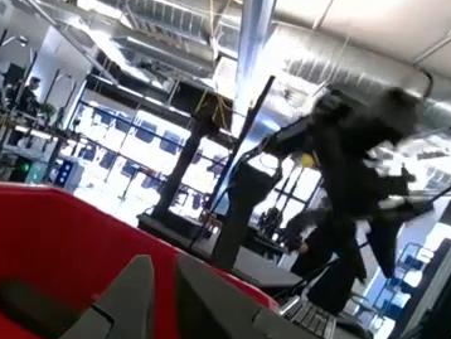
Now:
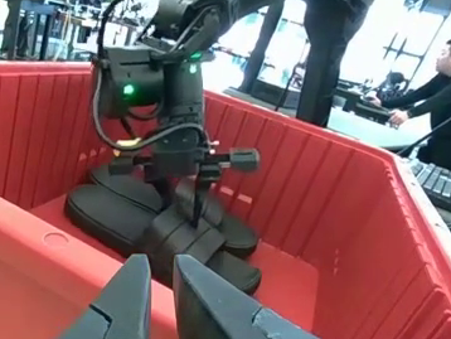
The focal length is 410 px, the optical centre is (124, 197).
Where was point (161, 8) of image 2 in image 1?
moved
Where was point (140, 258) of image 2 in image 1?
on the gripper
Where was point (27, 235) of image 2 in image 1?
out of view
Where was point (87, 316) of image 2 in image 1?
on the gripper
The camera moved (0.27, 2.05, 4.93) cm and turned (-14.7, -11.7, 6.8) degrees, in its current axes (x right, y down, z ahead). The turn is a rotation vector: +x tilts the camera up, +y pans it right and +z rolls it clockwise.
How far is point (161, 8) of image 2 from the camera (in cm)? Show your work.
Match in image 1: it moved, so can't triangulate
Depth by eye ≈ 46.0 cm
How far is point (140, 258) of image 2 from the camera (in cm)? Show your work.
Match in image 1: it moves with the camera, so can't triangulate
Depth by eye ≈ 10.2 cm
